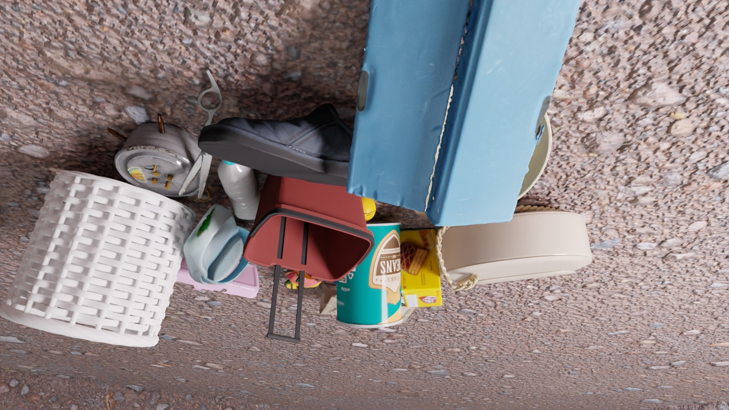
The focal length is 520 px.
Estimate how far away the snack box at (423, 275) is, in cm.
84.3
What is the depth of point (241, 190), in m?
0.672
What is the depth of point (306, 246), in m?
0.590
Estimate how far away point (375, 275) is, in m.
0.723
